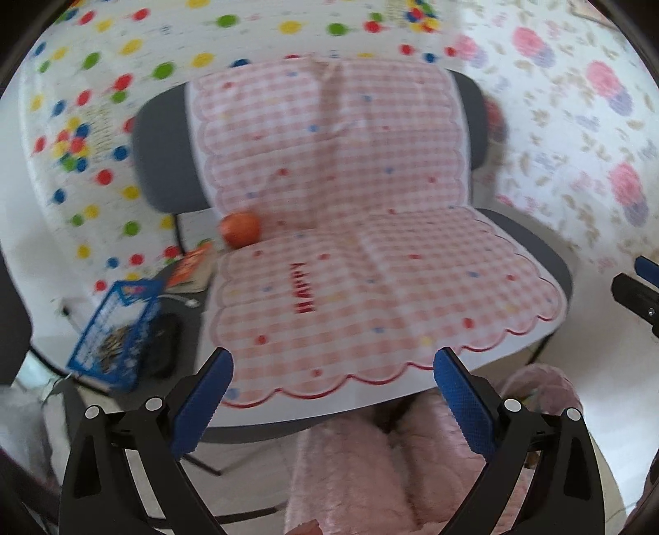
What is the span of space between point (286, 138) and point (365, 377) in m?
0.402

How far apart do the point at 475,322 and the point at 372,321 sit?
0.139 m

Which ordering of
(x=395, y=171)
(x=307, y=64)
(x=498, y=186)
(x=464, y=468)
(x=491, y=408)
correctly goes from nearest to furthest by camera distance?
(x=491, y=408) → (x=464, y=468) → (x=307, y=64) → (x=395, y=171) → (x=498, y=186)

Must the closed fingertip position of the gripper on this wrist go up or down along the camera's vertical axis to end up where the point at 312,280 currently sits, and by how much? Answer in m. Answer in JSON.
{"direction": "up", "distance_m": 0.035}

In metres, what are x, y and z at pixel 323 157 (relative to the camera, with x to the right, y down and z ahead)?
(-0.015, -0.230, 0.434)

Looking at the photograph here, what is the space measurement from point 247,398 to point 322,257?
0.243 metres

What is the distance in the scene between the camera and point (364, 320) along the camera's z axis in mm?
299

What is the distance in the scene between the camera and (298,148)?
1.350 ft

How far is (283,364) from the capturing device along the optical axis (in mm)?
270

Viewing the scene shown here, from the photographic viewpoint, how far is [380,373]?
25.9 cm

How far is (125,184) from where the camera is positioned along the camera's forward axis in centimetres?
44.1

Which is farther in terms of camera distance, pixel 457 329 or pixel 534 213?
pixel 534 213

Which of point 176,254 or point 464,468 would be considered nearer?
point 464,468

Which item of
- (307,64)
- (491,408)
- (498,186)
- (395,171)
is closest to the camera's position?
(491,408)

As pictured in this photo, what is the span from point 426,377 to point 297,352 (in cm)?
15.3

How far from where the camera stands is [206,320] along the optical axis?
32.8 cm

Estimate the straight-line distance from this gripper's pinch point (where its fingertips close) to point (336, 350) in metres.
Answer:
0.151

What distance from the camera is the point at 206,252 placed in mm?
411

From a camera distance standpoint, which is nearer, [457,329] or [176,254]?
[457,329]

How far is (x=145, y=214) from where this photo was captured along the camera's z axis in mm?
514

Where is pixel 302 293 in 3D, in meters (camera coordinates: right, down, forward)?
(-0.041, 0.018, 0.350)

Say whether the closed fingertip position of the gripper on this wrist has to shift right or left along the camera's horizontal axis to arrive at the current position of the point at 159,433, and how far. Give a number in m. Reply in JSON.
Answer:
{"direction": "left", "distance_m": 0.048}

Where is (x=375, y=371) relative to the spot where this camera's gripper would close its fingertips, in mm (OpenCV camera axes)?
(47, 63, 129)

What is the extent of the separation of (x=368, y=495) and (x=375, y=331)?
215 mm

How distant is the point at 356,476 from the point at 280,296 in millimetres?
268

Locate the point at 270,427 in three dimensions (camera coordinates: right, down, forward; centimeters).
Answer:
(-6.4, 15.4, 23.0)

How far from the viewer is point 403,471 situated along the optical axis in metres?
0.300
